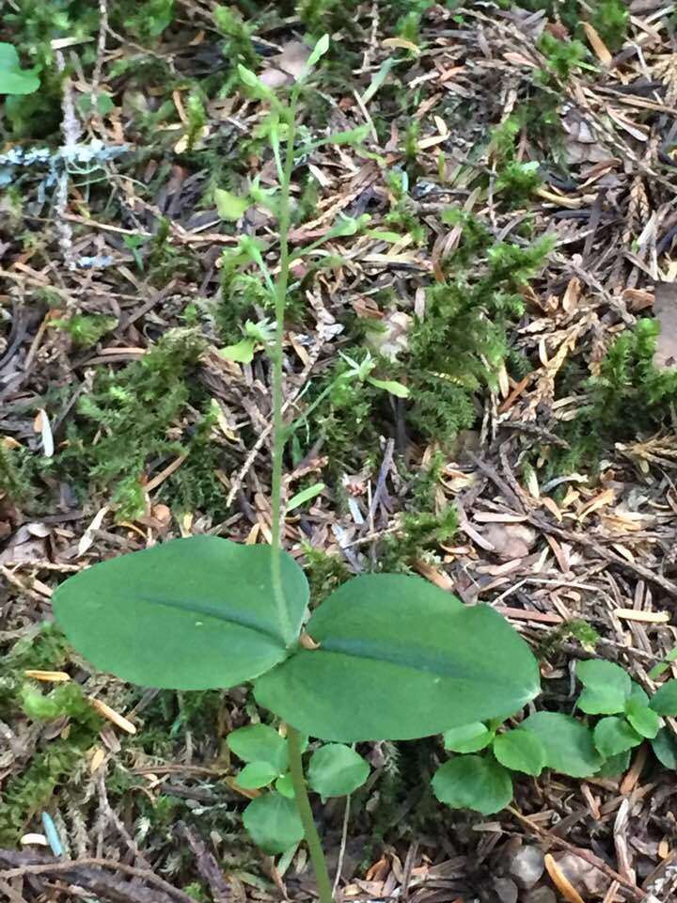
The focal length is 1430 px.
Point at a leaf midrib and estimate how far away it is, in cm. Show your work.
Position in the image: (398, 659)
Endpoints: (322, 644), (529, 697)
Size in pixels = sqrt((529 - 322)^2 + (697 - 644)^2) = 214 px
True size ≈ 4.4 cm
Distance from the camera = focal length * true size / size in pixels = 1430 * 4.4 / 214 = 29.4 cm
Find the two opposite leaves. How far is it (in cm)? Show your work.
Position in the image: (324, 687)
Endpoints: (57, 596), (535, 683)
Size in pixels = sqrt((535 - 57)^2 + (683 - 596)^2) = 486 px
True size ≈ 9.9 cm
Distance from the camera = focal length * true size / size in pixels = 1430 * 9.9 / 486 = 29.1 cm
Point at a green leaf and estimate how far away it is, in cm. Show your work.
Position in the image: (399, 664)
Endpoints: (258, 681), (528, 653)
Size in pixels = sqrt((528 - 258)^2 + (681 - 653)^2) = 271 px
True size ≈ 5.5 cm
Distance from the camera = focal length * true size / size in pixels = 1430 * 5.5 / 271 = 29.0 cm
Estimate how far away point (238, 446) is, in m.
0.382
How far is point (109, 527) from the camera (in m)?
0.375
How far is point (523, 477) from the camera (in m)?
0.382
